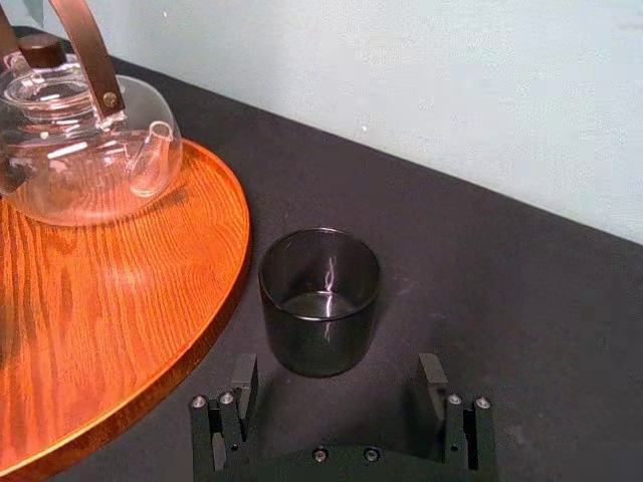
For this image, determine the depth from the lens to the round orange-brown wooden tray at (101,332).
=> The depth is 24.5 centimeters.
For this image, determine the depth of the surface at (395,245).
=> The depth is 30.7 centimeters.
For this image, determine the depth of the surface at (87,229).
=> The depth is 31.2 centimeters.
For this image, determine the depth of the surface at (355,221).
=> The depth is 32.6 centimeters.
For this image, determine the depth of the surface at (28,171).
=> The depth is 27.1 centimeters.
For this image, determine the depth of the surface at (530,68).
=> The depth is 29.2 centimeters.
